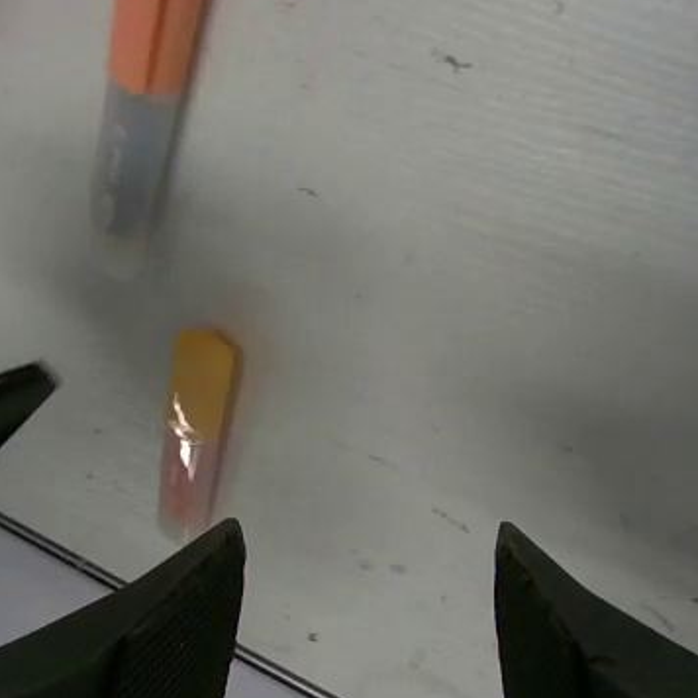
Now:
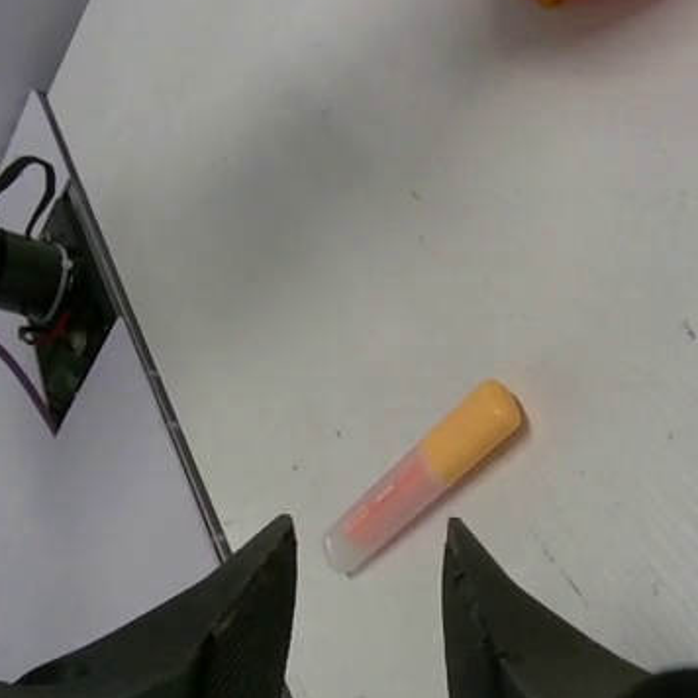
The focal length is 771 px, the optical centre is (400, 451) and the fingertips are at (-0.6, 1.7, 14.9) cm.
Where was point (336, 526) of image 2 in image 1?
[160, 518]
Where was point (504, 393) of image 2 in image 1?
[207, 336]
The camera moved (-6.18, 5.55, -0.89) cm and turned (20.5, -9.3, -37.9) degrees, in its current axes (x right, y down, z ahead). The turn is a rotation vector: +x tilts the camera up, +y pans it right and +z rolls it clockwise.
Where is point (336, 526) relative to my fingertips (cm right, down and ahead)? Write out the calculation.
Match in image 1: (160, 518)
Lens distortion: small
Without the rotation = (160, 518) rotated by (-20.5, 9.3, 37.9) degrees = (194, 655)
Disparity in x = 194 - 336 = -142 px
Pixels from centre = 194 - 400 = -206 px
Depth = (focal length * move right - pixels from centre * move ahead) / disparity = (771 * (-6.18) - (-206) * (-0.89)) / (-142) = (-4764.78 - 183.34) / (-142) = -4948.12 / (-142) = 34.8 cm
Right of the camera = (x - centre x) * depth / focal length = (336 - 400) * 34.8 / 771 = -2.9 cm
Down from the camera = (y - centre y) * depth / focal length = (526 - 451) * 34.8 / 771 = 3.4 cm
Offset = (right, down, depth) - fingertips = (-2.9, 3.4, 34.8) - (-0.6, 1.7, 14.9) = (-2.3, 1.7, 19.9) cm
Is that point where the fingertips would close? no
